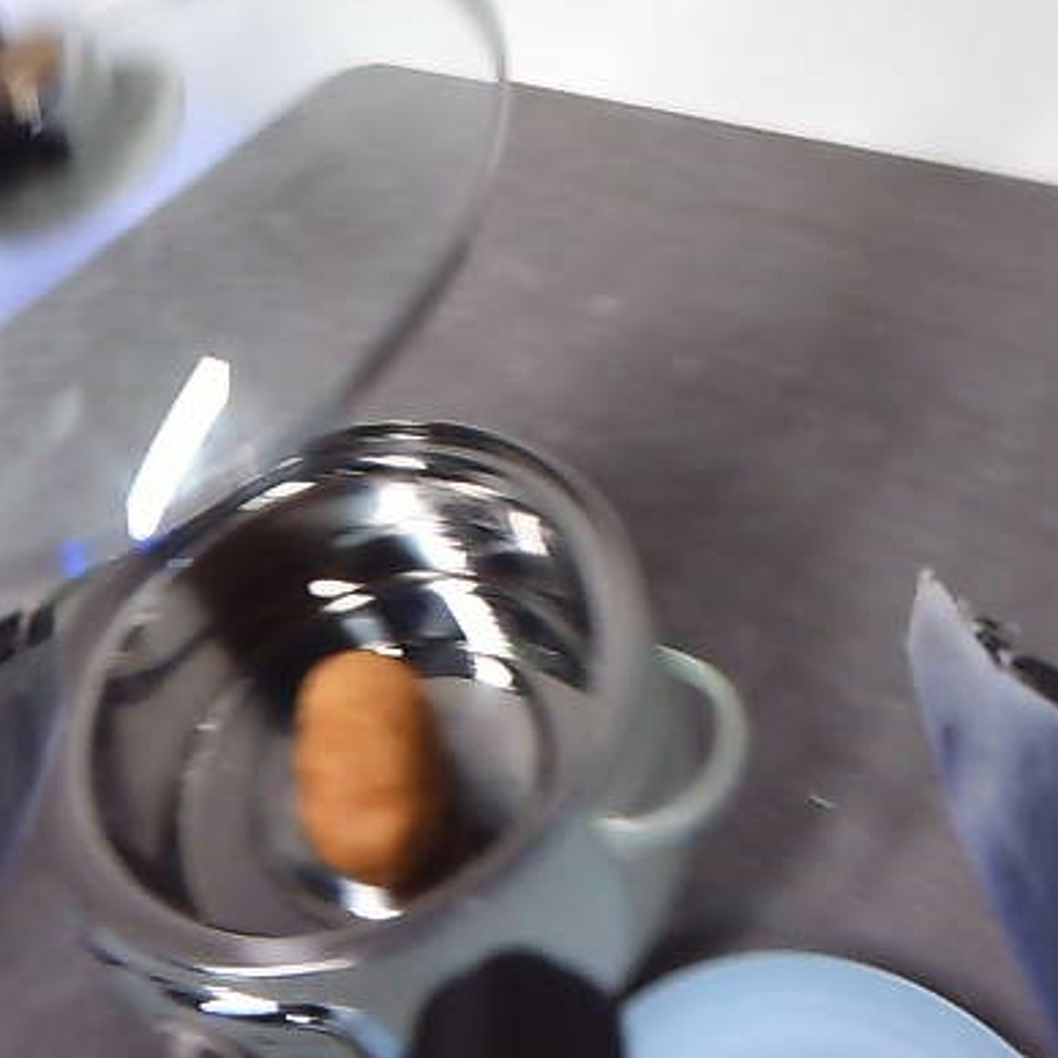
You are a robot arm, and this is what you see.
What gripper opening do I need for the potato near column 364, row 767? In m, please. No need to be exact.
Around 0.06 m across.

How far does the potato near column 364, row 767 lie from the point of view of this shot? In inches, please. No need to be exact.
Looks like 18 in.

